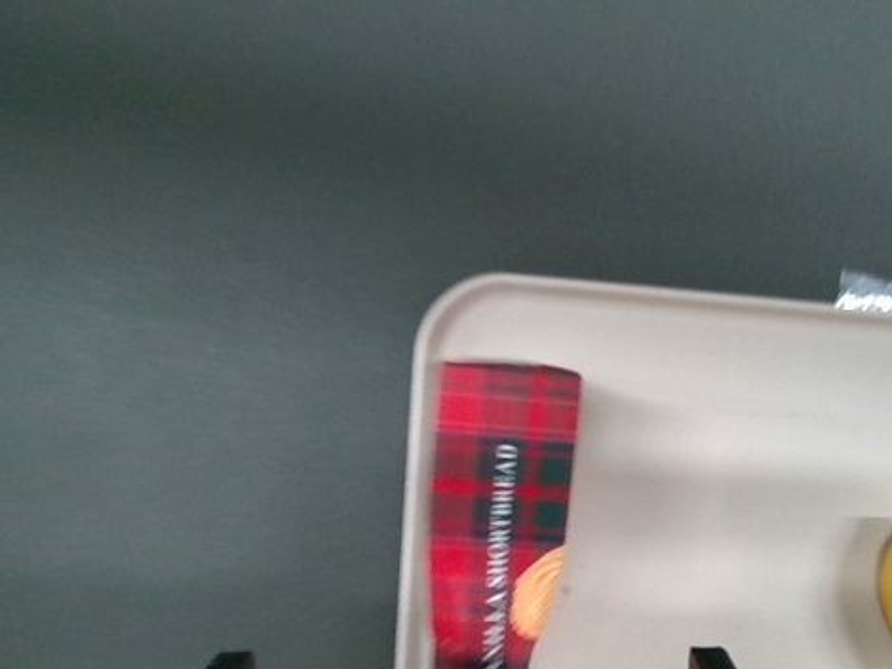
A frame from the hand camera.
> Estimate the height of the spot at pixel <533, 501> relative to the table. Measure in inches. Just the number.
4.1
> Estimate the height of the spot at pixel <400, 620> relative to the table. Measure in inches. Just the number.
0.0
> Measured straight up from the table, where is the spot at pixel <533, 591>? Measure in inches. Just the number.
4.1
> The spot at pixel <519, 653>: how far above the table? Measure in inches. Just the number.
4.1
